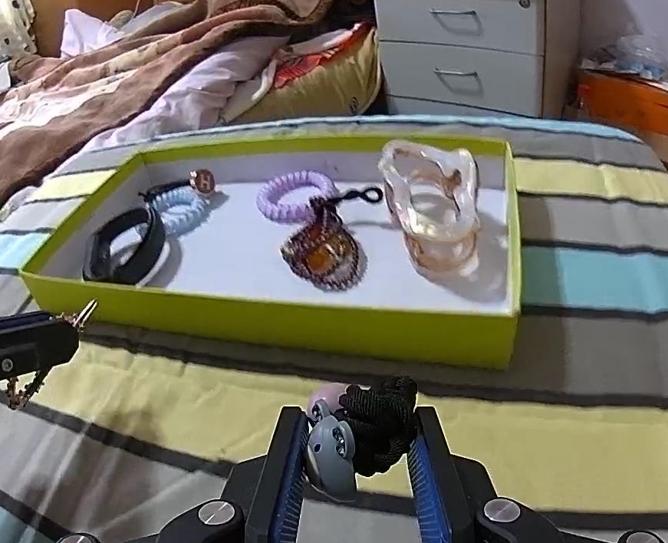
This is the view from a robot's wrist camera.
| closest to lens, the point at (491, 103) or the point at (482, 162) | The point at (482, 162). |
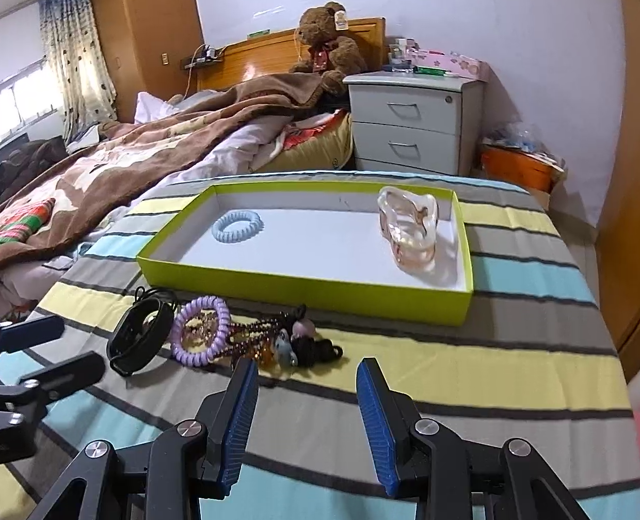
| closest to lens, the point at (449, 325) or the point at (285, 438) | The point at (285, 438). |
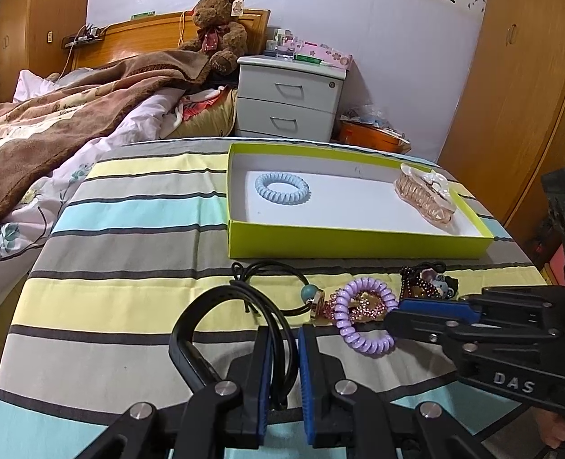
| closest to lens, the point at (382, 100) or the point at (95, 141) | The point at (95, 141). |
